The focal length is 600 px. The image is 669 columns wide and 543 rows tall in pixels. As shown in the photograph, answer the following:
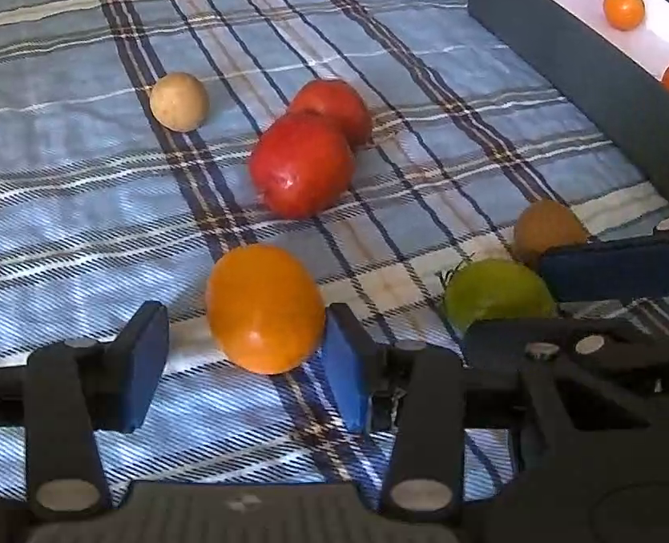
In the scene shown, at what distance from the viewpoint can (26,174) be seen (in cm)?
19.5

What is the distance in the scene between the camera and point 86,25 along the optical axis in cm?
26.4

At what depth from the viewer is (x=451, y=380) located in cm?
9.5

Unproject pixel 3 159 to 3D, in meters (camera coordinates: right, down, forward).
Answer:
(-0.123, -0.039, 0.197)

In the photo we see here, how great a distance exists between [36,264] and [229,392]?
0.243 feet

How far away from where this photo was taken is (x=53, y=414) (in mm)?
76

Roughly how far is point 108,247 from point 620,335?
15.0cm

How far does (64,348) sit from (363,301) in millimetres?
107

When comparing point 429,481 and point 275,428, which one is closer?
point 429,481

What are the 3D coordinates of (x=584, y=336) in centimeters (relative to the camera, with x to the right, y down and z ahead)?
(6.1, 1.7, 13.8)

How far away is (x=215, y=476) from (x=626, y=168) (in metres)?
0.225

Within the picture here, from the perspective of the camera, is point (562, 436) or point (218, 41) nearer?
point (562, 436)

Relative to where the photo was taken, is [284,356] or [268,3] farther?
[268,3]

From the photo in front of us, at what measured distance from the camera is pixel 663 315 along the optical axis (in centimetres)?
19.7

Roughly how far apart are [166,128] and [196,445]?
130 millimetres

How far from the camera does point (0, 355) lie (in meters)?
0.150

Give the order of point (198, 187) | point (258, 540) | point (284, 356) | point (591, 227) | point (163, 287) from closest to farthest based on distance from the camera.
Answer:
1. point (258, 540)
2. point (284, 356)
3. point (163, 287)
4. point (198, 187)
5. point (591, 227)

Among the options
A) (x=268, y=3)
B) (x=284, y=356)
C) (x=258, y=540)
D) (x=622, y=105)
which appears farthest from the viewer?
(x=268, y=3)

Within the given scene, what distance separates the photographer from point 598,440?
7.3 cm

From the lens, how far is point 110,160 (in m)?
0.207

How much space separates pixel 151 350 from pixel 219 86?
0.158 meters

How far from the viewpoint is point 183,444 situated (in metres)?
0.147

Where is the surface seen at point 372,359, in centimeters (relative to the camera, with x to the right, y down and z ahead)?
(0.7, 1.7, 11.3)
